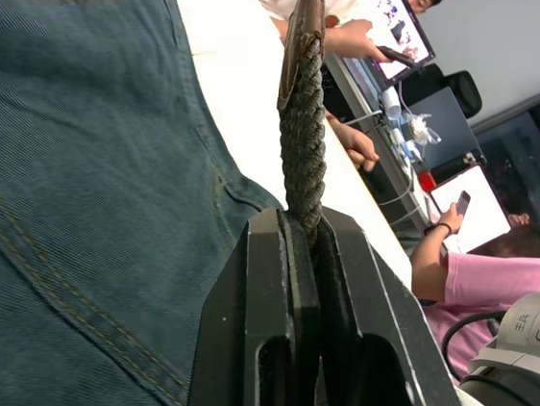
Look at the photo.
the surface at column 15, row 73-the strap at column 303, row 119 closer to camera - the strap at column 303, row 119
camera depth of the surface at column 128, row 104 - 8.1 inches
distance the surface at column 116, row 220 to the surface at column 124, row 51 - 3.9 inches
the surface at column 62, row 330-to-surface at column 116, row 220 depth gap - 1.6 inches
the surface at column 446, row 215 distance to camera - 39.6 inches
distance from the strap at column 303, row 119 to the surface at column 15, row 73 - 5.1 inches
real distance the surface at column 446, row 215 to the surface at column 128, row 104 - 38.4 inches
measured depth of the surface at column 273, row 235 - 2.9 inches
